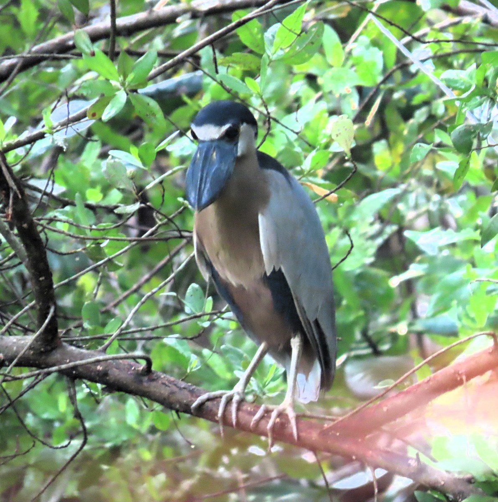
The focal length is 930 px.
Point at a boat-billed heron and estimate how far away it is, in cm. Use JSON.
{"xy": [263, 256], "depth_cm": 103.2}
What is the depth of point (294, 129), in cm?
114.6
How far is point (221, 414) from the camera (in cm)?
93.2
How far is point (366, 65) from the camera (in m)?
1.212
